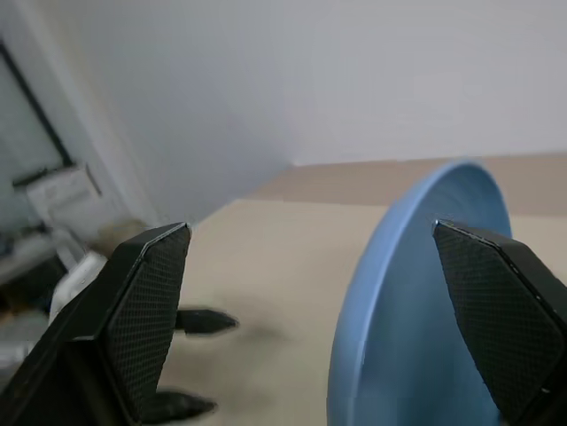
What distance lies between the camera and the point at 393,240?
103 millimetres

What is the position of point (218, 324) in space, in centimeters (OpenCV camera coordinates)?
(-5.2, 9.7, 29.9)

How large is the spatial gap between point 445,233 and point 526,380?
0.128 feet

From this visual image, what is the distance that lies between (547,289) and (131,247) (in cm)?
8.2

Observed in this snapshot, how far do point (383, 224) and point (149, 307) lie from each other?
70 mm

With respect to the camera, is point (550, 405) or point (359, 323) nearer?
point (550, 405)

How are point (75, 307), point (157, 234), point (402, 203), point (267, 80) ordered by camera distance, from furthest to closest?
1. point (267, 80)
2. point (402, 203)
3. point (157, 234)
4. point (75, 307)

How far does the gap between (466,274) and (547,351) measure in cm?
2.6

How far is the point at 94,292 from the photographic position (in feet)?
0.205

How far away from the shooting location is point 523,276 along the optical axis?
0.066 m

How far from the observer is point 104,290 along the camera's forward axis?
6.3cm

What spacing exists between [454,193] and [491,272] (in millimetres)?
78

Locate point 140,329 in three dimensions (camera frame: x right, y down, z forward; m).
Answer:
(-0.027, 0.023, 0.067)

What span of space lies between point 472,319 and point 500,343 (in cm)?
1.1

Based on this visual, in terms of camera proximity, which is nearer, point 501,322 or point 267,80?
point 501,322

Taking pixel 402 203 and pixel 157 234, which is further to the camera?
pixel 402 203

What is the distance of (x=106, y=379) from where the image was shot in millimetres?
58

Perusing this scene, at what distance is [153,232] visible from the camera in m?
0.086

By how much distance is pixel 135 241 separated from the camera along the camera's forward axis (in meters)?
0.077

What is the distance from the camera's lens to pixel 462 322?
8.8 cm

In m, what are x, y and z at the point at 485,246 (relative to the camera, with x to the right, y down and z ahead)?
(0.045, 0.008, 0.076)

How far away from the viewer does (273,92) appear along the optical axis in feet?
2.779

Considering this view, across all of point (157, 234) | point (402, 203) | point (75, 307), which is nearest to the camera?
point (75, 307)
